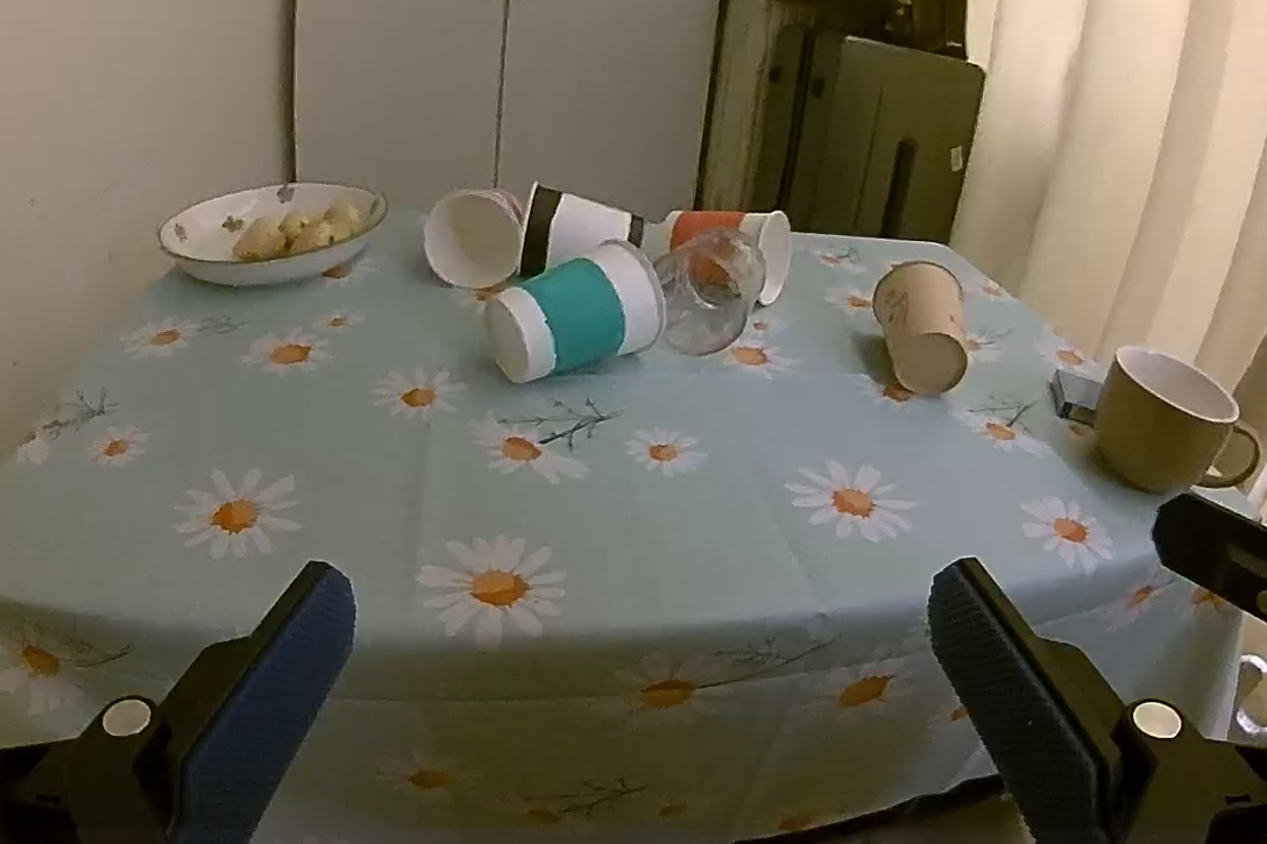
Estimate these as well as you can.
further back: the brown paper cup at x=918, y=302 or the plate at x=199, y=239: the plate
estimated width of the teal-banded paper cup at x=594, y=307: 2.4 inches
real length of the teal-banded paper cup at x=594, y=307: 4.2 inches
